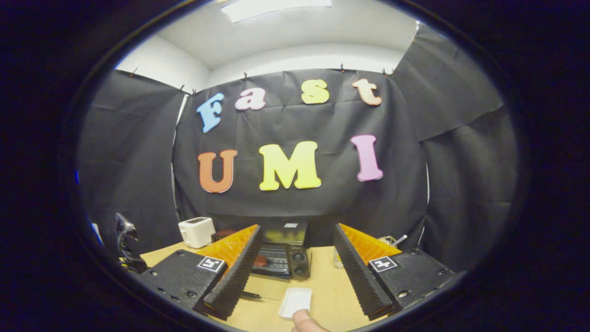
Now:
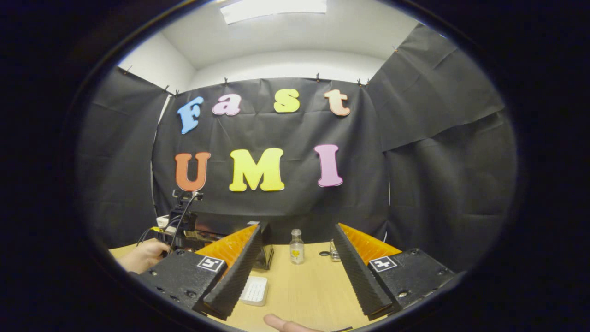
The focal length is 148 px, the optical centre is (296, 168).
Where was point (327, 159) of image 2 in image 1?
[365, 151]
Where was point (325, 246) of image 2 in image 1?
hidden
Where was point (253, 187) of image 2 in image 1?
[287, 185]
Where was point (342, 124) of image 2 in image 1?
[376, 114]
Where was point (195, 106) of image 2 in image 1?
[216, 103]
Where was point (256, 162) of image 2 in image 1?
[288, 157]
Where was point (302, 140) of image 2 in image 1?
[336, 132]
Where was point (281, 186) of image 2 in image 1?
[317, 182]
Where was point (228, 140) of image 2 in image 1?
[256, 135]
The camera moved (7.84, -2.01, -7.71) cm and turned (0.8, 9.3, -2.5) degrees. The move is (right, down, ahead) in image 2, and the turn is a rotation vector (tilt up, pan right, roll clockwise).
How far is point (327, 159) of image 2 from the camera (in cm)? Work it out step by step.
In image 1: (365, 151)
Lens distortion: too large to triangulate
Depth by eye ≈ 93.6 cm
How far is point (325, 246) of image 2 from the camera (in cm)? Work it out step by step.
In image 1: hidden, so can't triangulate
Depth by eye ≈ 71.8 cm
